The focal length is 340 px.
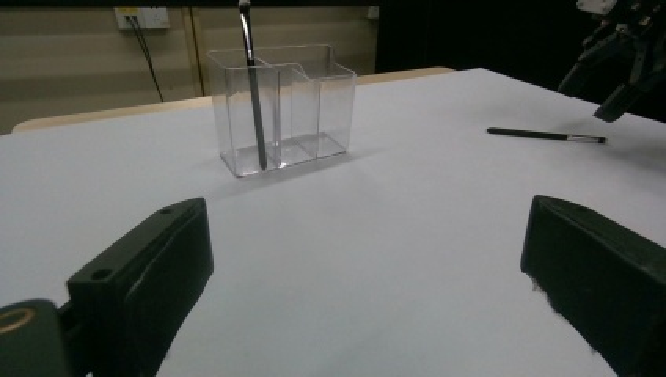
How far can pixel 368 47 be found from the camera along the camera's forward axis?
6.288 ft

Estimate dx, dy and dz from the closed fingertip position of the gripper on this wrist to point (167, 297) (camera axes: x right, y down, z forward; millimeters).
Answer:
(-44, 15, -44)

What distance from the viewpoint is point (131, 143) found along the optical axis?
360 mm

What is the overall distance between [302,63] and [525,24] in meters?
1.071

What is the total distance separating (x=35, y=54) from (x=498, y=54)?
1.573 metres

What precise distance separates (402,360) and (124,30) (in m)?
1.463

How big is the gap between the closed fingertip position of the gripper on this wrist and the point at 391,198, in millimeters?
198

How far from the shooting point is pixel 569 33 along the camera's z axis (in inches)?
38.68

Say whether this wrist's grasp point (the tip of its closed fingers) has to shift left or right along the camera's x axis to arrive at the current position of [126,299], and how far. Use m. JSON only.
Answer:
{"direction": "left", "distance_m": 0.045}

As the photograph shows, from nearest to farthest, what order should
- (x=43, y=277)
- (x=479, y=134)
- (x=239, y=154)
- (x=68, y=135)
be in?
(x=43, y=277) → (x=239, y=154) → (x=68, y=135) → (x=479, y=134)

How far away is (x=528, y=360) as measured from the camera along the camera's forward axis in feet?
0.612

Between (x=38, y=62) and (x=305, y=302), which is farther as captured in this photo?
(x=38, y=62)

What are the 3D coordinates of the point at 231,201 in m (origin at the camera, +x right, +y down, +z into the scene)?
(-0.086, 0.011, 0.288)

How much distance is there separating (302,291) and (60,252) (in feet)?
0.554

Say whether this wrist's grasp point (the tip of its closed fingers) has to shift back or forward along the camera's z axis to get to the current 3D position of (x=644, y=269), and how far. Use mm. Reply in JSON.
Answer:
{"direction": "back", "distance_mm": 54}

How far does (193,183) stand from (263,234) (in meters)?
0.097

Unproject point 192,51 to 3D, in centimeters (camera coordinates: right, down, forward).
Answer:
(-58.1, -56.5, 139.3)

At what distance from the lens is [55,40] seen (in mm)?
1126

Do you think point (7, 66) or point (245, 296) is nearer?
point (245, 296)

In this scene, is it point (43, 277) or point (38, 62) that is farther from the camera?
point (38, 62)

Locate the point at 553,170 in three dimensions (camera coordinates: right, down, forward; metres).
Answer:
(0.241, -0.020, 0.371)

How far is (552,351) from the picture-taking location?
0.192m

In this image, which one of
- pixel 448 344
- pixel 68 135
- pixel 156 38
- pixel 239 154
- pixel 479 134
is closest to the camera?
pixel 448 344

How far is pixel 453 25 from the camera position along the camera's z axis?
53.76 inches

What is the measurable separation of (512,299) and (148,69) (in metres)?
1.486

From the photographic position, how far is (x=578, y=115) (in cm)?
51.5

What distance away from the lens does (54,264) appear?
8.70 inches
